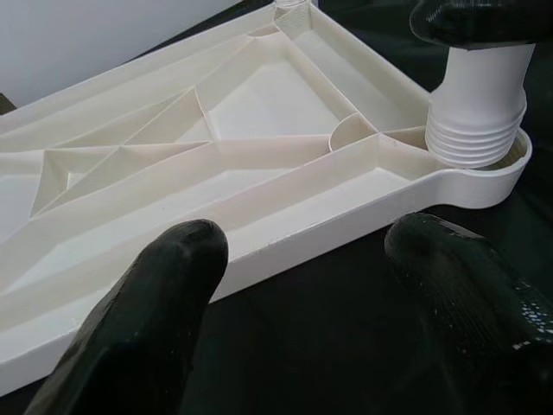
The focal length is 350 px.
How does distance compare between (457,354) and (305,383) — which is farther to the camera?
(305,383)

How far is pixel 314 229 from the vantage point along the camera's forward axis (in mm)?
181

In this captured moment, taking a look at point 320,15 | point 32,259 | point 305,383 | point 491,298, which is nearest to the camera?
point 491,298

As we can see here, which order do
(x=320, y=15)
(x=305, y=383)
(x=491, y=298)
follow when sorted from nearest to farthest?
1. (x=491, y=298)
2. (x=305, y=383)
3. (x=320, y=15)

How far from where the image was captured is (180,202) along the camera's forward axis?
0.24 m

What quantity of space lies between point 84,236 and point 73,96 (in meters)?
0.20

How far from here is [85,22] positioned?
0.40 meters

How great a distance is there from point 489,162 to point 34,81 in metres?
0.46

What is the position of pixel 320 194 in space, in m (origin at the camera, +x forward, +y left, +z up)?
(0.212, -0.024, 0.008)

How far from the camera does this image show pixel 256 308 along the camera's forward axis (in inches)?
7.55

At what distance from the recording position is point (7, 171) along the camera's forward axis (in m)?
0.31

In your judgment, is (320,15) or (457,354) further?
(320,15)

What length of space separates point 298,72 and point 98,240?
208 millimetres

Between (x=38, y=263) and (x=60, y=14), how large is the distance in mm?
303

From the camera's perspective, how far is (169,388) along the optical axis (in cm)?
6.3

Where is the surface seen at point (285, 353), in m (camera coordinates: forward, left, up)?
(0.174, -0.003, -0.072)

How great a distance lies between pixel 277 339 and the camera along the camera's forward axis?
0.18 meters

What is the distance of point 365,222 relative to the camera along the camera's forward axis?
190mm

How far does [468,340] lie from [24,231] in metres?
0.27

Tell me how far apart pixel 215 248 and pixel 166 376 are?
0.112 feet

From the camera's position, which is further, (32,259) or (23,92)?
(23,92)

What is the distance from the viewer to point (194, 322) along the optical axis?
73 mm

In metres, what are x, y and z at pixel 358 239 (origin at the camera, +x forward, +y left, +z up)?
(0.201, -0.045, -0.018)
